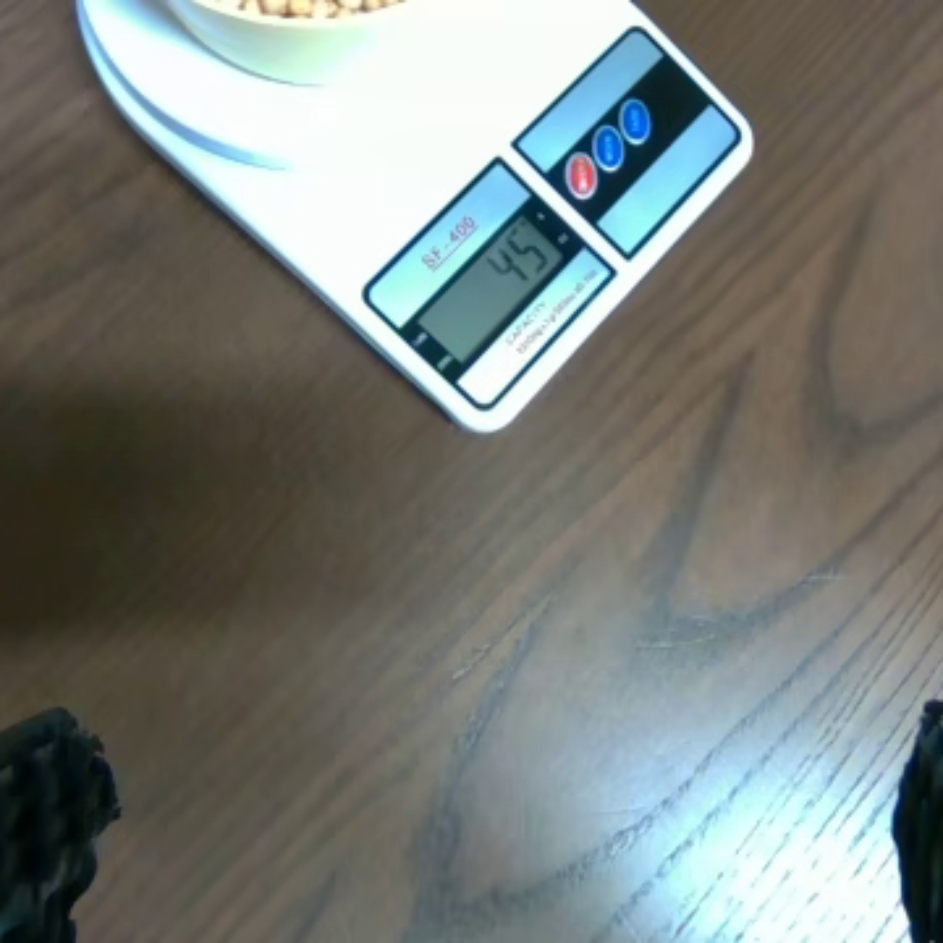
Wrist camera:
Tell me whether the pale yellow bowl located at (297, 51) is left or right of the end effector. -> left
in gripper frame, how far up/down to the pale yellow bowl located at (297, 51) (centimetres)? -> 7.4 centimetres up
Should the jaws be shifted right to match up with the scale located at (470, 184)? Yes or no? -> no
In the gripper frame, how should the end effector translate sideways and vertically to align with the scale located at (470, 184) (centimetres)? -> 1.3 centimetres left / 3.4 centimetres up
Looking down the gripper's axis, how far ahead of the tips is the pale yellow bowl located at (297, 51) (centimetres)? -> 19.3 centimetres
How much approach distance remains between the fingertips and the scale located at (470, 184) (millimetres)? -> 221 millimetres
